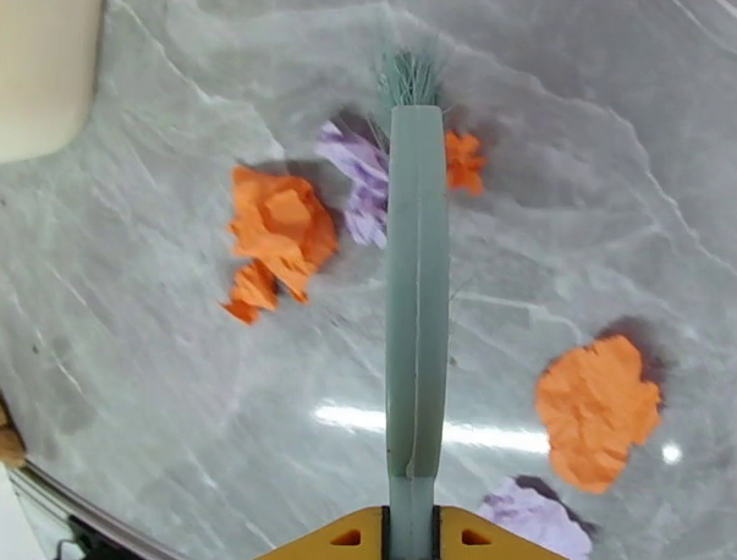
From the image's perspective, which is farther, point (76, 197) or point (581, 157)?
point (76, 197)

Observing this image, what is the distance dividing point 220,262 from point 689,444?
12.18 inches

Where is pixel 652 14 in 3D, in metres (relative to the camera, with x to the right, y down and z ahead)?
(0.136, -0.130, 0.197)

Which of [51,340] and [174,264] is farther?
[51,340]

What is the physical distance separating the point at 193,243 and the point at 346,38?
169mm

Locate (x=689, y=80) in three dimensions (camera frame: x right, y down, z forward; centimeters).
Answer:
(15.4, -9.7, 19.8)

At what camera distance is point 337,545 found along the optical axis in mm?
75

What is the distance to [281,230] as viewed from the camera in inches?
10.59

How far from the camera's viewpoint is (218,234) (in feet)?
1.07

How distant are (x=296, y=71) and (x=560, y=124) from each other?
0.15 meters

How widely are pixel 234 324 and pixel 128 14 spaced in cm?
25.3

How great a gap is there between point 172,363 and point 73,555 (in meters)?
0.52

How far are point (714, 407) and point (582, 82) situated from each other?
186 mm

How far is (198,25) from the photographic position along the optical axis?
0.30 m

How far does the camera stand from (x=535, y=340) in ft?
0.85

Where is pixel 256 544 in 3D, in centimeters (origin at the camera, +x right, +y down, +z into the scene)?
(-10.0, 22.7, 39.2)

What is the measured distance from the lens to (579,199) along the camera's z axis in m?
0.23

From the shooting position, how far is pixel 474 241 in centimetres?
26.1

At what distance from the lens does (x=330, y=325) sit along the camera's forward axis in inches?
12.07

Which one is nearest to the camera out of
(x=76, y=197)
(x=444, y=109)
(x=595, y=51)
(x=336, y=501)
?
(x=595, y=51)

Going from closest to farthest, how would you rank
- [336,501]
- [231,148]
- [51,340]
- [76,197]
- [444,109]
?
1. [444,109]
2. [231,148]
3. [336,501]
4. [76,197]
5. [51,340]

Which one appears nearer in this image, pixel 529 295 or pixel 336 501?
pixel 529 295

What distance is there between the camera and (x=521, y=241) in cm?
25.1
